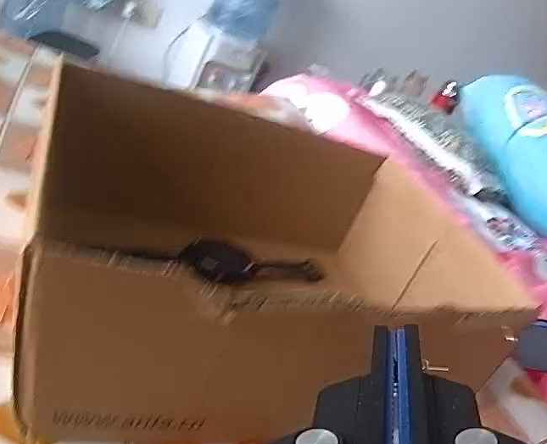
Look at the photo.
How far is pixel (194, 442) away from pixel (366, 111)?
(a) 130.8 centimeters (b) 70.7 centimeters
b
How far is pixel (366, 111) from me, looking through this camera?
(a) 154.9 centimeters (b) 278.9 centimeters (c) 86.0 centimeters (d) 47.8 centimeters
c
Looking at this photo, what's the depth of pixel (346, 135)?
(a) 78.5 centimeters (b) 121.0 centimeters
a
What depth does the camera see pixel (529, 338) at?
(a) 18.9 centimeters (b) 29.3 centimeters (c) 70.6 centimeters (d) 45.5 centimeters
a
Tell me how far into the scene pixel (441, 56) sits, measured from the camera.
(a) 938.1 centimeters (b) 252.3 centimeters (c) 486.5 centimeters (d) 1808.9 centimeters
b
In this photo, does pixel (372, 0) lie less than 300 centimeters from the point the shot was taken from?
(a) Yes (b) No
a
